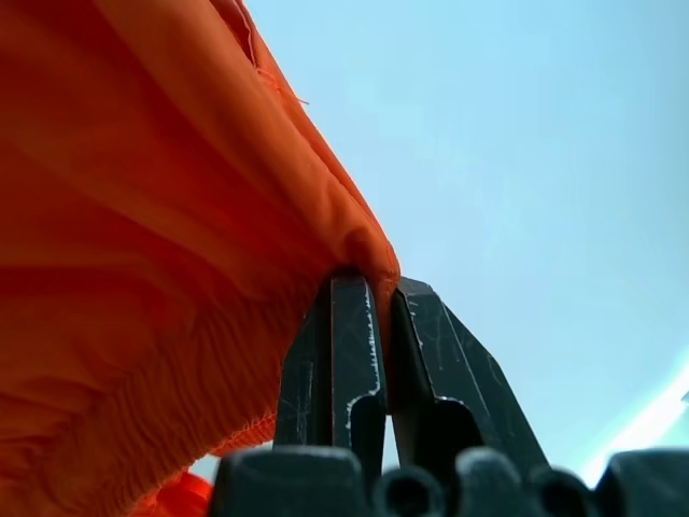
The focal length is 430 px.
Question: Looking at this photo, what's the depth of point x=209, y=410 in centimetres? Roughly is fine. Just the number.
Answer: 11

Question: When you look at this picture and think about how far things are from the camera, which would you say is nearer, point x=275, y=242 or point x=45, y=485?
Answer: point x=275, y=242

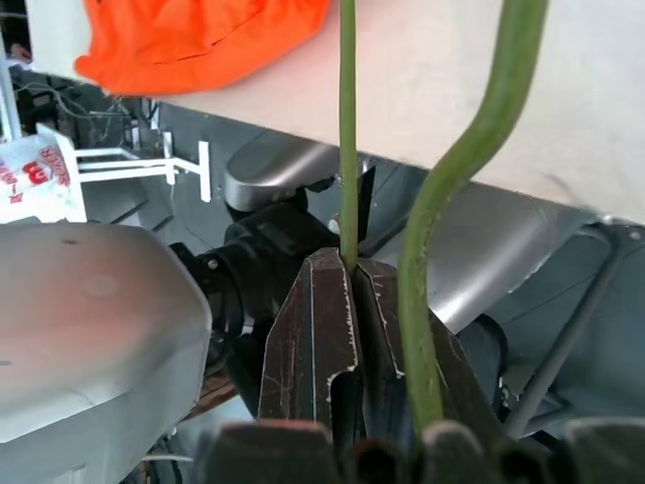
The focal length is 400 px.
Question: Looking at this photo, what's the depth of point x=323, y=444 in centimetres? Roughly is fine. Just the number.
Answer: 5

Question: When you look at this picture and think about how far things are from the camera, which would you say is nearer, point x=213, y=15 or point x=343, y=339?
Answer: point x=343, y=339

